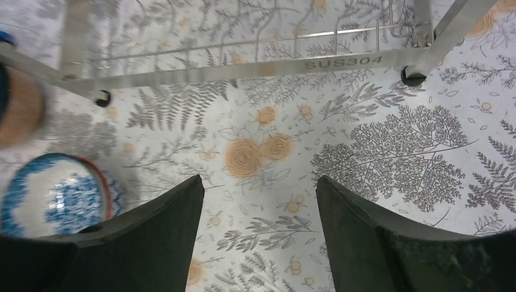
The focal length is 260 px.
How far does the TCP still need to travel forward to reach the level of the blue-and-white bowl at (54,203)?
Answer:
Approximately 64 mm.
If you want to line up with the blue-and-white bowl at (54,203), is it a left or a right move?
Answer:
Left, no doubt.
